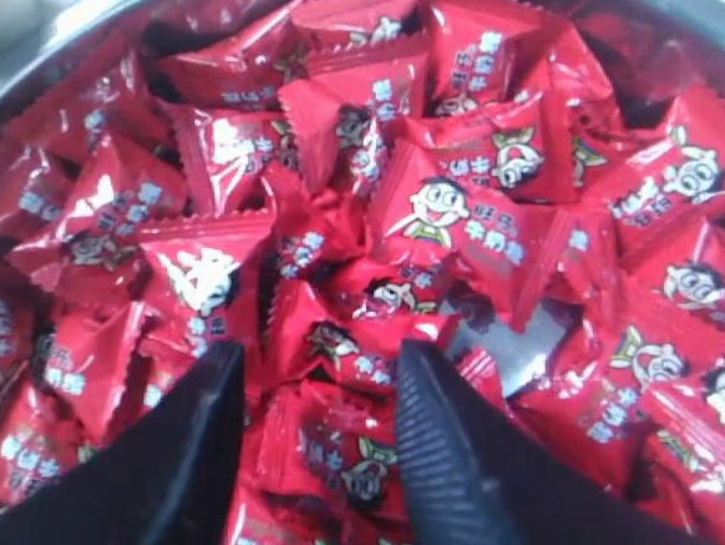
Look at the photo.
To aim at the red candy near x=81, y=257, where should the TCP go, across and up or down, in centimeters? In the wrist camera view, aligning the jaws with the red candy near x=81, y=257 takes a move of 5.4cm to the left and 1.5cm up.
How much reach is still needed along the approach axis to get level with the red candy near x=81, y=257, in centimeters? Projected onto the approach axis, the distance from the fingertips to the red candy near x=81, y=257 comes to 2.7cm.
